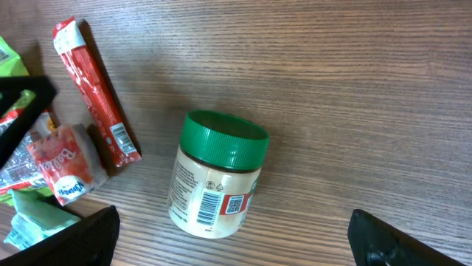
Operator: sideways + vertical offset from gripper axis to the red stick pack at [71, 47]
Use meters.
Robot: Left: 0.160 meters, then up: 0.050 meters.
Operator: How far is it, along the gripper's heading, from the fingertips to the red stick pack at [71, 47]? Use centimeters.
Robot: Around 17.1 centimeters.
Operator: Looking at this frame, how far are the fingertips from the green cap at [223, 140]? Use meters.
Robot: Around 0.067 meters.
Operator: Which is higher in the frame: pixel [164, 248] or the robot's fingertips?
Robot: The robot's fingertips.
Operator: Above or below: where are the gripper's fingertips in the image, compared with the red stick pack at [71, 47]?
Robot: Below.
